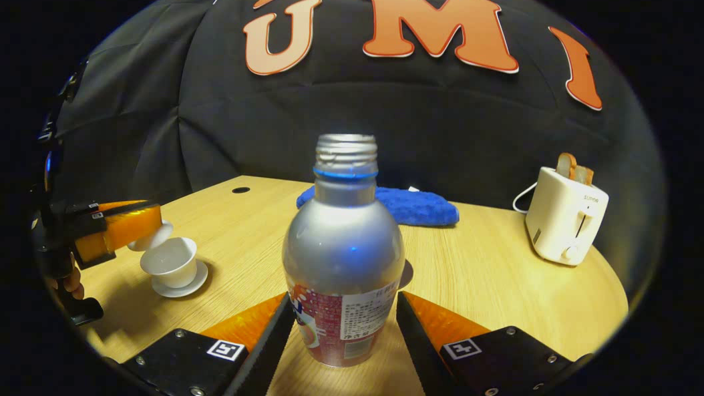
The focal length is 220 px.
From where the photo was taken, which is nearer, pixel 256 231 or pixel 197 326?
pixel 197 326

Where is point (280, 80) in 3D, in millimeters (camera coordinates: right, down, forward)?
(-182, -348, 456)

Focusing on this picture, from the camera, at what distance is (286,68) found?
43.4 centimetres

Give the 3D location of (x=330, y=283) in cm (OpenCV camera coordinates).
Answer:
(-0.8, 3.8, 7.7)

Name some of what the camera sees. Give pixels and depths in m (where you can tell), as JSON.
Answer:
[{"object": "cup", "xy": [170, 262], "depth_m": 0.189}, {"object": "table", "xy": [481, 272], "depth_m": 0.232}, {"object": "bottle", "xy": [342, 252], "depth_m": 0.076}, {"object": "white toaster", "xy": [566, 214]}]

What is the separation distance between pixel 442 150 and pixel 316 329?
16.78 inches

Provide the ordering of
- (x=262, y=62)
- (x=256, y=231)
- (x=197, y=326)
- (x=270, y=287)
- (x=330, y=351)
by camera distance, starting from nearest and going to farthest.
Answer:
(x=330, y=351) → (x=197, y=326) → (x=270, y=287) → (x=256, y=231) → (x=262, y=62)

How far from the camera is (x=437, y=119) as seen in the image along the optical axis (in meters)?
0.383

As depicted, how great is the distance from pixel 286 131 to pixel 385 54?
0.332 metres

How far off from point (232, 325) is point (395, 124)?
1.480 feet

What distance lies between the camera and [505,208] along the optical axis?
0.417m

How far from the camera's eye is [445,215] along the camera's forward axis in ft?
1.125

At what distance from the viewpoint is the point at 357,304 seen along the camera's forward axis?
0.269 feet

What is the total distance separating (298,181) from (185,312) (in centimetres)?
48.7

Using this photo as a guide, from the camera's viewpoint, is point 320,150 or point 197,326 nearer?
point 320,150

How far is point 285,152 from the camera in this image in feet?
1.833

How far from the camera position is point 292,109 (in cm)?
48.9

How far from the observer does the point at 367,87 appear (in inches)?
15.80
